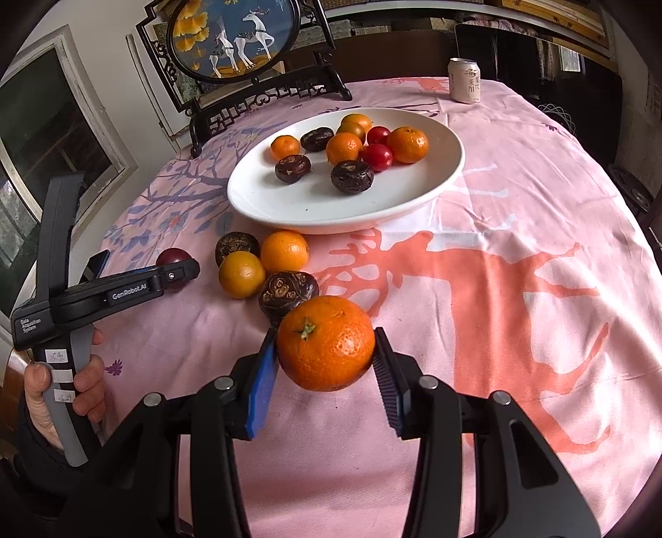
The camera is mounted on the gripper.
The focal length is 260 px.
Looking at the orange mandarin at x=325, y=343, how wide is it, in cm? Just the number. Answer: 4.2
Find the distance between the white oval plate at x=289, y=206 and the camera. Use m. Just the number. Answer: 0.246
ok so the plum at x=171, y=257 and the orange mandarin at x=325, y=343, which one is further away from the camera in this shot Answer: plum
